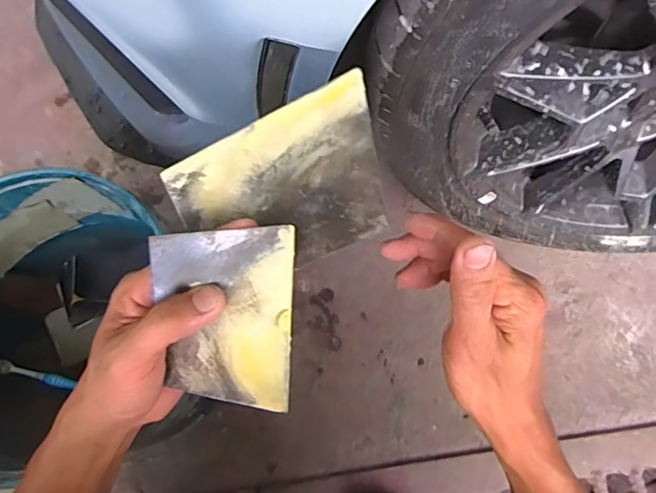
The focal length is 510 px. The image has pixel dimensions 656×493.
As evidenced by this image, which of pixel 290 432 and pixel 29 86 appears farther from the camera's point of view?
pixel 29 86

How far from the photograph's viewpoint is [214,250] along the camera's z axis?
0.30 meters

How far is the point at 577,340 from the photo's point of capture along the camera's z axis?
73.9 centimetres

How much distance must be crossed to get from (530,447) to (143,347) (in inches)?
9.59

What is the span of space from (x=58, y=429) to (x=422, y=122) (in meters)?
0.39

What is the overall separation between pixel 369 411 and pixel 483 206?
1.098 feet

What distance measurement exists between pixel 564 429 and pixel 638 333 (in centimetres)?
17.3

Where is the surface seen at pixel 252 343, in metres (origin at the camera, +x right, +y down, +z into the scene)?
(-0.047, 0.061, 0.319)

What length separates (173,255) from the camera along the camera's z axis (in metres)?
0.31

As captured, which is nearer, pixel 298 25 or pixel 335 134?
pixel 335 134

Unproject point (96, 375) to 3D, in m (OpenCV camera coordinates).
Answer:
(-0.139, 0.077, 0.307)

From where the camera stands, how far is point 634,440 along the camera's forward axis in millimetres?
683

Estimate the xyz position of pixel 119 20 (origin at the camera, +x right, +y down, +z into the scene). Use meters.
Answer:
(-0.169, -0.182, 0.413)

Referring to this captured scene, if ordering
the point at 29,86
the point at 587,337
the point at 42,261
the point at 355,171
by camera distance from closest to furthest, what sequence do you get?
the point at 355,171
the point at 42,261
the point at 587,337
the point at 29,86

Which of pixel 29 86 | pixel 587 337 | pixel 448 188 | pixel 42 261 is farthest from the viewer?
pixel 29 86

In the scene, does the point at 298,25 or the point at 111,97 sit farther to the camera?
the point at 111,97

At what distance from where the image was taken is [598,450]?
2.254ft

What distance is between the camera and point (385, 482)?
710mm

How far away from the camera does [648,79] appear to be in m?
0.45

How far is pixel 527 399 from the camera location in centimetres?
31.7

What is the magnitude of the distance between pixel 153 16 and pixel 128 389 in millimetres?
279

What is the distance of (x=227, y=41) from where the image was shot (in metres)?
0.40

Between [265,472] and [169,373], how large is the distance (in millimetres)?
470
